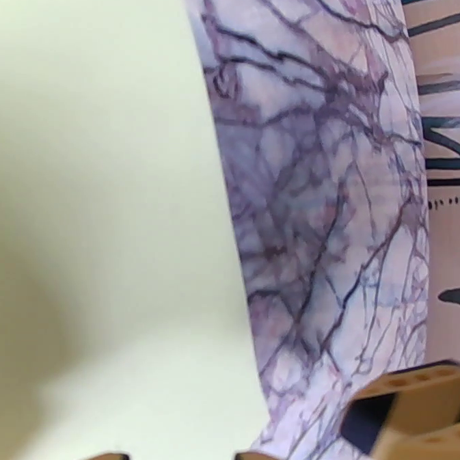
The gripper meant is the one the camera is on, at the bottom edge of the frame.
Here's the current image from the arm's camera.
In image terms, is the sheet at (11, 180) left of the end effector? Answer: yep
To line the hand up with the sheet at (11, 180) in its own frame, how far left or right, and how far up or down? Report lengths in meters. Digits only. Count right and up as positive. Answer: (-0.033, 0.050)
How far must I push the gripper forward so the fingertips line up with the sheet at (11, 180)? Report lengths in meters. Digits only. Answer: 0.037
